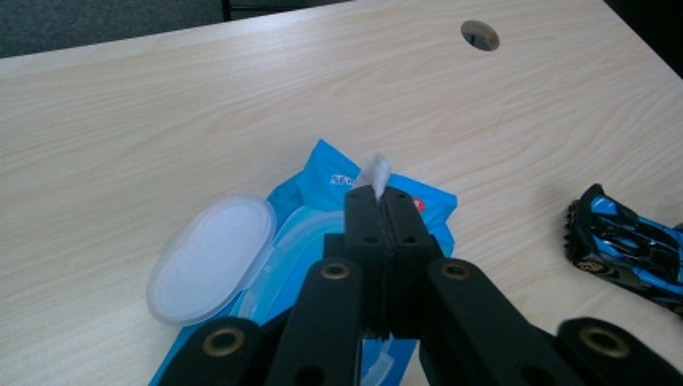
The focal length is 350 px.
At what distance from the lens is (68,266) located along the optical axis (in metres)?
0.219

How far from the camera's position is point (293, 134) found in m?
0.295

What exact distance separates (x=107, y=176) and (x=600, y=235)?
38.4cm

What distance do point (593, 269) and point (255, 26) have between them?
374mm

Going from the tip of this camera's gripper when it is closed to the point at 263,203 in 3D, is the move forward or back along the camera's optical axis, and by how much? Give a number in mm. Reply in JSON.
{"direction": "forward", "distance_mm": 108}

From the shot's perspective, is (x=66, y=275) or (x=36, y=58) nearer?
(x=66, y=275)

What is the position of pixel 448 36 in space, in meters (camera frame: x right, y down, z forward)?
(0.120, -0.177, 0.391)

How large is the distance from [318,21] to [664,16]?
1.665 feet

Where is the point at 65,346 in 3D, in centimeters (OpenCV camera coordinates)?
(-16.1, 8.9, 20.2)

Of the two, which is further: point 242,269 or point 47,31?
point 47,31

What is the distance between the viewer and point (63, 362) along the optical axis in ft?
0.652

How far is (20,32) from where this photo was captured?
101.7 cm

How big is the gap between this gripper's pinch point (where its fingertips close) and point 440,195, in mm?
146

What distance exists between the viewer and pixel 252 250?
0.212m

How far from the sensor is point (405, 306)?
8.2 cm

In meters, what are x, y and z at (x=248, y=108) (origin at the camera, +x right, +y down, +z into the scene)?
(-0.079, -0.072, 0.296)

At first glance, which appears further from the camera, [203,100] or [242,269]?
[203,100]

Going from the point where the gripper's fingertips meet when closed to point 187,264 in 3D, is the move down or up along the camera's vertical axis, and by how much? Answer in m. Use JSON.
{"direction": "down", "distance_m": 0.037}

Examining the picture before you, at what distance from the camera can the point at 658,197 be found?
35.7 centimetres

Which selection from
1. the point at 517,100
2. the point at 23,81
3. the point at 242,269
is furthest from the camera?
the point at 517,100

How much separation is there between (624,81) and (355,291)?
20.69 inches

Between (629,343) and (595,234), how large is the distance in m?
0.282

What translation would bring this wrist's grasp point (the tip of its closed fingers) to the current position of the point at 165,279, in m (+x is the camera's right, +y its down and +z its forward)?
(-0.118, 0.046, 0.101)

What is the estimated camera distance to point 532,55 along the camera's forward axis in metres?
0.410

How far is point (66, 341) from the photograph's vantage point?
20.3 cm

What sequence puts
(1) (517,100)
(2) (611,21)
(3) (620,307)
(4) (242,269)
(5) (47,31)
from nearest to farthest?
(4) (242,269) < (3) (620,307) < (1) (517,100) < (2) (611,21) < (5) (47,31)

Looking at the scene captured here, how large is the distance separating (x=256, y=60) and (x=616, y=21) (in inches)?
19.72
